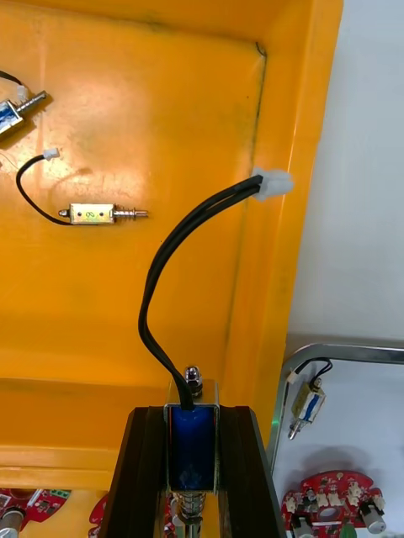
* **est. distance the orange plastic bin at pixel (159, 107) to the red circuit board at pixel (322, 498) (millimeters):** 348
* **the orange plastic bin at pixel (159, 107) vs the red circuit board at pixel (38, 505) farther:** red circuit board
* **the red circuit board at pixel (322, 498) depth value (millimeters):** 284
